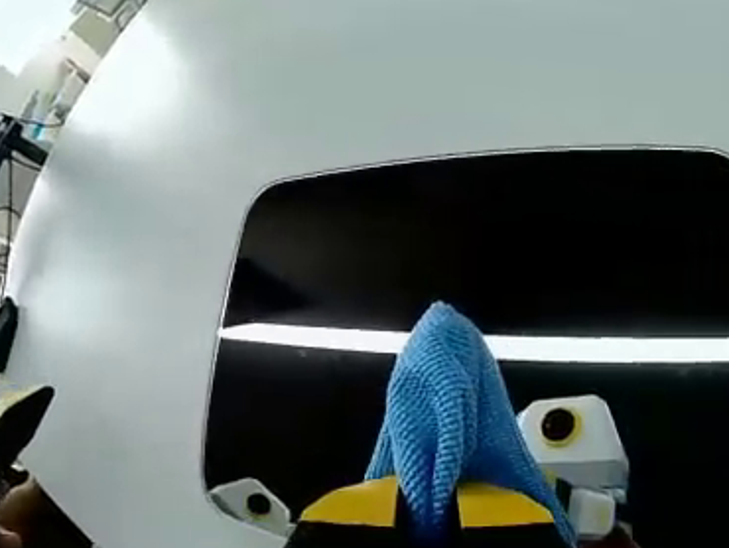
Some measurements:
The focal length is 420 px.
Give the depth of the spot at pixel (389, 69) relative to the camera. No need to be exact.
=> The estimated depth of the spot at pixel (389, 69) from the camera is 21 centimetres.
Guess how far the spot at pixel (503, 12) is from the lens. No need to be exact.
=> The scene depth at the spot at pixel (503, 12) is 19 centimetres.
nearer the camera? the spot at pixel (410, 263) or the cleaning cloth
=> Measured from the camera, the closer of the spot at pixel (410, 263) and the cleaning cloth is the cleaning cloth.
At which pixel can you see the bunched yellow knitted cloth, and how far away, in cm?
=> This photo doesn't show any bunched yellow knitted cloth.
